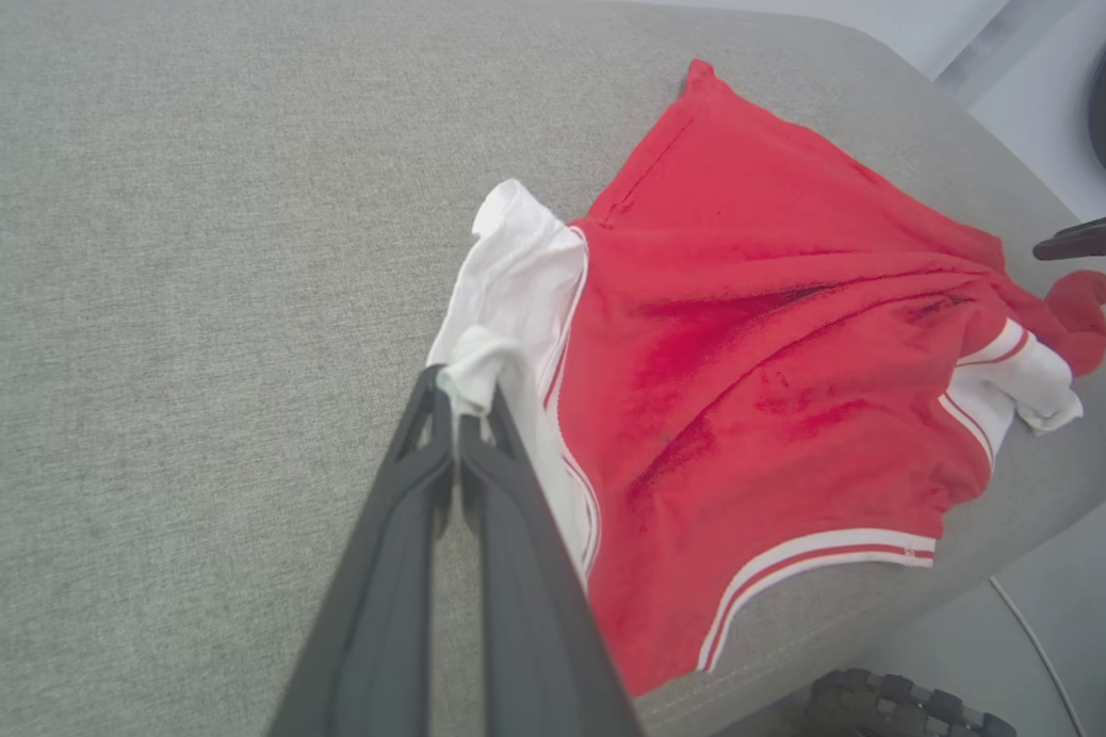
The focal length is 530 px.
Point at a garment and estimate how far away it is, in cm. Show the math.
Location: (802, 351)
Edge pixels: (601, 194), (933, 554)
Apparent span = sqrt((933 - 601)^2 + (554 - 194)^2) = 490 px
True span: about 24.5 cm
Distance from the camera = focal length * true span / apparent span = 530 * 24.5 / 490 = 26.5 cm
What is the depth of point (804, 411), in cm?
25.3
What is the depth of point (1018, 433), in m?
0.295
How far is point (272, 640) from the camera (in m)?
0.176
